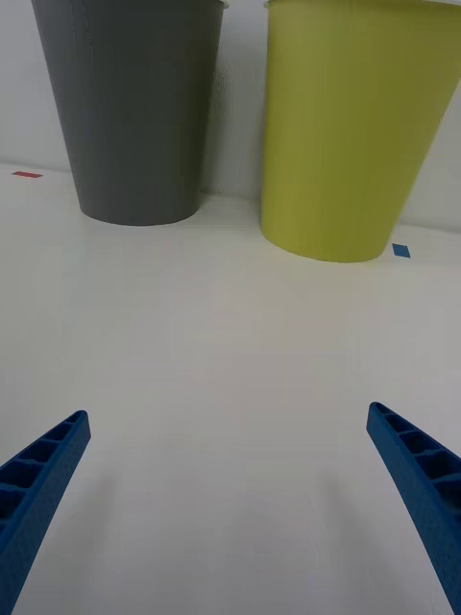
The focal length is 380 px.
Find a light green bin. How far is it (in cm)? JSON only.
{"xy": [355, 125], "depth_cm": 33.3}
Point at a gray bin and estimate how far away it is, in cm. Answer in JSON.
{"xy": [135, 106], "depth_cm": 37.5}
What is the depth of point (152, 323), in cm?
29.5
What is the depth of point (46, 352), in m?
0.258
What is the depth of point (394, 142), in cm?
34.2
